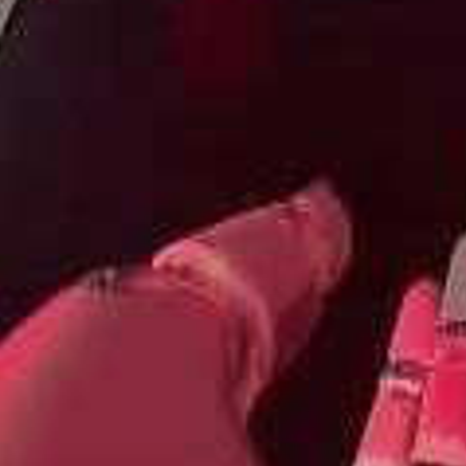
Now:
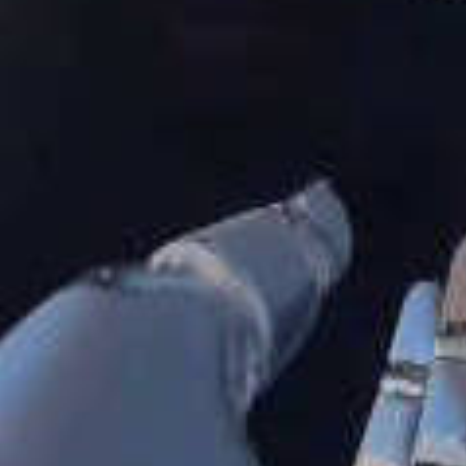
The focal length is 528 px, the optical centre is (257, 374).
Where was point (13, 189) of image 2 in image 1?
[75, 234]
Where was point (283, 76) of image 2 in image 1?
[347, 106]
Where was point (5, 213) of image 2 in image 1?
[69, 258]
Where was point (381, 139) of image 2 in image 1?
[452, 166]
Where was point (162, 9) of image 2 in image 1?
[217, 43]
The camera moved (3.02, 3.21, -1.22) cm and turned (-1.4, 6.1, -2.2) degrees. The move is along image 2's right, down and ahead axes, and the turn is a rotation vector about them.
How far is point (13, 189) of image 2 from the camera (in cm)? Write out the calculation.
Match in image 1: (75, 234)
Lens distortion: too large to triangulate
Depth ≈ 96.5 cm
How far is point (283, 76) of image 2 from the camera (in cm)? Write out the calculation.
Match in image 1: (347, 106)
Lens distortion: too large to triangulate
Depth ≈ 82.8 cm
